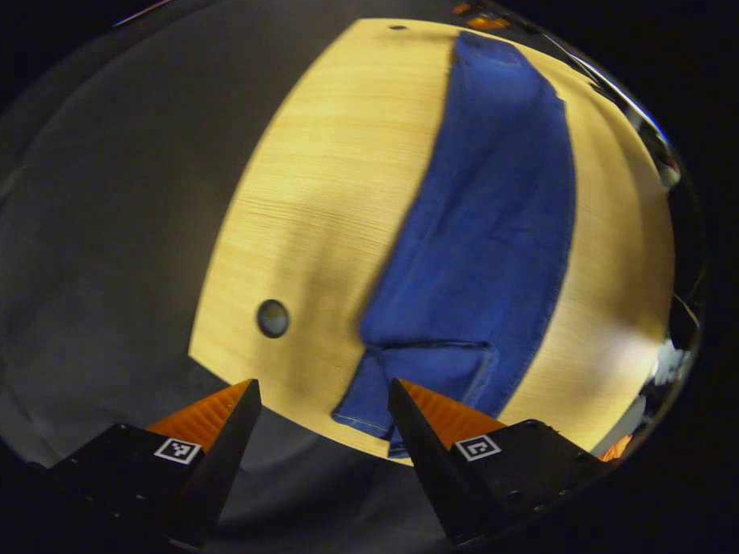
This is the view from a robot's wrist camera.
Prompt: When you look at this picture and think about how far things are from the camera, which would you say is nearer, the surface at (287, 136) or the surface at (524, 311)?
Response: the surface at (524, 311)

Prompt: i need the depth for the surface at (383, 296)
Report lengths in millimetres. Spell it out.
Response: two hundred eighty millimetres

Prompt: Tell me the distance from the camera to the surface at (399, 326). Report lengths in millimetres. Spell it out.
Response: two hundred eighty-one millimetres

Prompt: Find the depth of the surface at (363, 228). Report lengths in millimetres. Spell it out.
Response: three hundred four millimetres

Prompt: Range to the surface at (238, 201) in millimetres? Spell it out.
Response: three hundred thirty millimetres

